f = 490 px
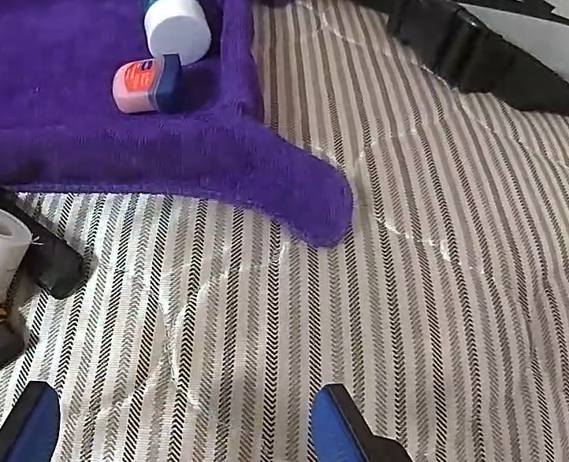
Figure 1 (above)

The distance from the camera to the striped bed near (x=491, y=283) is 19.9cm.
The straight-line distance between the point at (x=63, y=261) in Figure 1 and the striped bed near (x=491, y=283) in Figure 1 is 18.1cm.
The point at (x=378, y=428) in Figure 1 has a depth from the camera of 15.9cm.
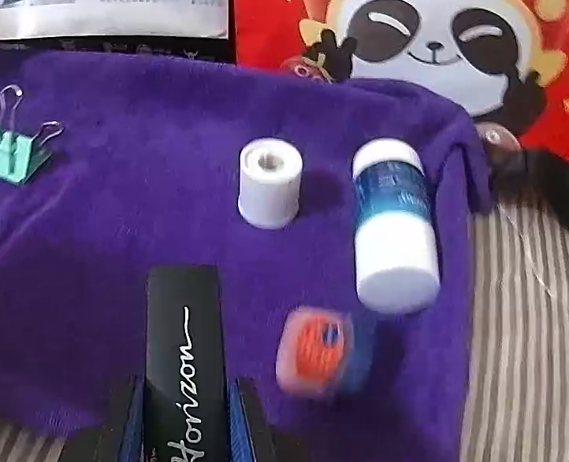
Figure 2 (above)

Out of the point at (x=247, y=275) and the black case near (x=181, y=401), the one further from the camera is the point at (x=247, y=275).
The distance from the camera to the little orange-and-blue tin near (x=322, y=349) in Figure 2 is 17.5cm.
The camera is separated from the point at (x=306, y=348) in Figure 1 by 17.6cm.
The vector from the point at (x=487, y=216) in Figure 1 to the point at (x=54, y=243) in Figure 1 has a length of 19.7cm.
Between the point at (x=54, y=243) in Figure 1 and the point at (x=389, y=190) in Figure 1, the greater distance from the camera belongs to the point at (x=389, y=190) in Figure 1.
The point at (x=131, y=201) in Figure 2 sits 23.7cm from the camera.
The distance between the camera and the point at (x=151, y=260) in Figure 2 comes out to 21.6cm.
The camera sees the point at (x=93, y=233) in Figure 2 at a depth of 22.3cm.
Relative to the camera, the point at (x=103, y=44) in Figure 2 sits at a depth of 27.4cm.
